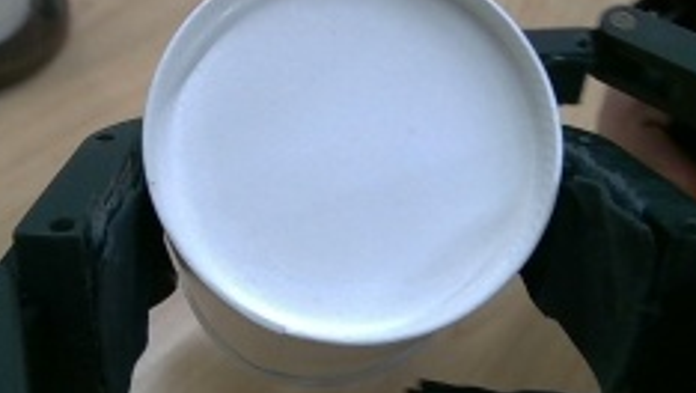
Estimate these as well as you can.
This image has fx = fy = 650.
Work out how far pixel 257,355 is from the camera's viewpoint. I need it in inches. Leave out the unit.
3.9
What's the distance from my viewpoint to pixel 96,111? I need it in inches. Leave out the unit.
9.9
Let me check the distance from pixel 524,126 to pixel 96,111. I need it in inches. Leave out the unit.
8.0
Give me the range from the camera to pixel 43,236. I need it in inches. Leave out the unit.
2.8
Check which of pixel 524,126 and pixel 397,373 is farther from the camera.
pixel 397,373
Find the depth of pixel 406,320. I need it in inches. Leave out the unit.
3.4
From the camera, how far is pixel 489,150? I need it in inches. Leave out the unit.
3.7
